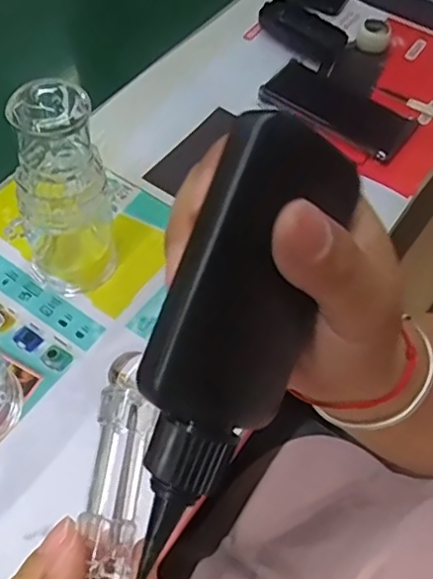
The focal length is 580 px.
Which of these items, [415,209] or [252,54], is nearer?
[252,54]

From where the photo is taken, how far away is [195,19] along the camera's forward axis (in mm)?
1004

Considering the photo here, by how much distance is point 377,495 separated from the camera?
510mm

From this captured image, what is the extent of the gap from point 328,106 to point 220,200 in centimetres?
56.9

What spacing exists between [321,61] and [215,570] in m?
0.565

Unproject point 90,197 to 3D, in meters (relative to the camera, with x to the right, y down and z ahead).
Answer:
(-0.095, -0.069, 0.432)

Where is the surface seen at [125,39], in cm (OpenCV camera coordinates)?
(-16.6, -45.1, 105.6)

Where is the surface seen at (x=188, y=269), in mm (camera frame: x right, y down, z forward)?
(-8, -6, 163)

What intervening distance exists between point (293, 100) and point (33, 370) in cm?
42.3

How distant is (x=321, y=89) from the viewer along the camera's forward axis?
2.259 feet

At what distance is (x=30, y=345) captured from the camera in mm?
471

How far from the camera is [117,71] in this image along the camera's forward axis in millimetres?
1099

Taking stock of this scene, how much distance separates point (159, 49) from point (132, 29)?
0.058 m

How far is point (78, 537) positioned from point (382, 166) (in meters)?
0.537

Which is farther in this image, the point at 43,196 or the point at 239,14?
the point at 239,14

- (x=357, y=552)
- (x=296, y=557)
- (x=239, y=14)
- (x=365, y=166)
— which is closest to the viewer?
(x=357, y=552)

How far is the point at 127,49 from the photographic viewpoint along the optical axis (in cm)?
107.5

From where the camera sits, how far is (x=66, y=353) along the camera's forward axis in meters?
0.471

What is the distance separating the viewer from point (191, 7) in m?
0.992

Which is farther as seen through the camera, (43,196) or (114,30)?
(114,30)

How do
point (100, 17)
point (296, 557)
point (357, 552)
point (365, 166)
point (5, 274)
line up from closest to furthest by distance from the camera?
1. point (357, 552)
2. point (296, 557)
3. point (5, 274)
4. point (365, 166)
5. point (100, 17)

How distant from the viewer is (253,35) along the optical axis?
723 mm

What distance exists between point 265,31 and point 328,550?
0.587 m
